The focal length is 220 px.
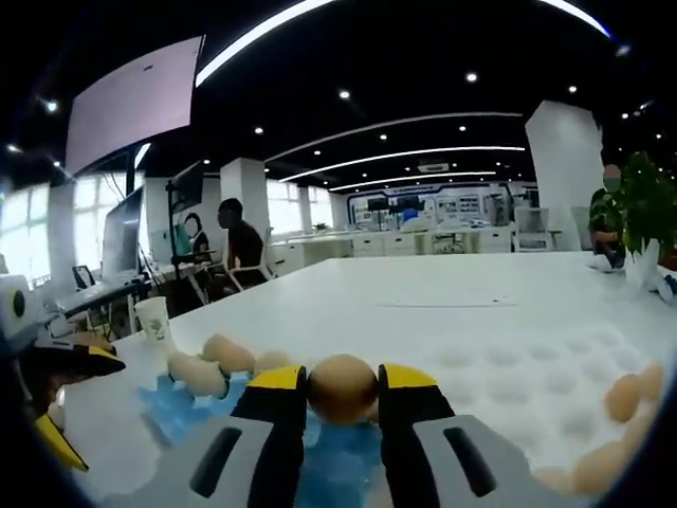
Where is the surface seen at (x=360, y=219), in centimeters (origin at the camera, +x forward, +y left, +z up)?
(562.8, -46.0, 109.6)

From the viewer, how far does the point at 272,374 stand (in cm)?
8.9

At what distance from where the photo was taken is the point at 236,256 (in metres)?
1.87

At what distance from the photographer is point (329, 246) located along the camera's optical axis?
368.0 cm

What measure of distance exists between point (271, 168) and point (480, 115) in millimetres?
4876

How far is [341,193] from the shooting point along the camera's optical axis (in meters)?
5.88

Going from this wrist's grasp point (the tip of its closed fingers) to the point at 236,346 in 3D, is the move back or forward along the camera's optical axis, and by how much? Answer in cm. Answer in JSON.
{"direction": "forward", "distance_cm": 8.1}

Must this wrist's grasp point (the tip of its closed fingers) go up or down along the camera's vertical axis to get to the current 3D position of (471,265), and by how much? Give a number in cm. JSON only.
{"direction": "up", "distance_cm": 4.7}

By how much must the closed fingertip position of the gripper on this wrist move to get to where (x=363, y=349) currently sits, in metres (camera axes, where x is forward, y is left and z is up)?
(0.158, -0.017, -0.063)

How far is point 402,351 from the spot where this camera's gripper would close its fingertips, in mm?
163

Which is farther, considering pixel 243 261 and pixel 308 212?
pixel 308 212

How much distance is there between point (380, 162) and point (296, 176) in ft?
7.15

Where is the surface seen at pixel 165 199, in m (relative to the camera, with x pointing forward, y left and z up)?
(3.461, 3.697, 1.322)

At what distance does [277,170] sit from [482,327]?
5934 millimetres

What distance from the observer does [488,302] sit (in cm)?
36.5

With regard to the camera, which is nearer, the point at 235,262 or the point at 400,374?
the point at 400,374

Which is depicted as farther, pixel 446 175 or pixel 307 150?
pixel 446 175

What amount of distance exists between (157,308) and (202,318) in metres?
0.16

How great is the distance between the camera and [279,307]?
48.7cm

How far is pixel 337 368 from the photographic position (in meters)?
0.10

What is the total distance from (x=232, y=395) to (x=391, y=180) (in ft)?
19.85

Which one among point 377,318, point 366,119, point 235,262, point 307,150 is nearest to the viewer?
point 377,318

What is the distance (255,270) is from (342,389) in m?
1.95

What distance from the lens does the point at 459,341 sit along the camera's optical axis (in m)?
0.26

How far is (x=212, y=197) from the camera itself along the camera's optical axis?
4456mm

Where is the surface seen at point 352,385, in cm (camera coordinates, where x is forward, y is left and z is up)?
(9.3, -0.5, -5.7)

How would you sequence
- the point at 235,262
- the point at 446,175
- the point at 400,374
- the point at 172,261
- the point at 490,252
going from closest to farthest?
the point at 400,374 < the point at 172,261 < the point at 235,262 < the point at 490,252 < the point at 446,175
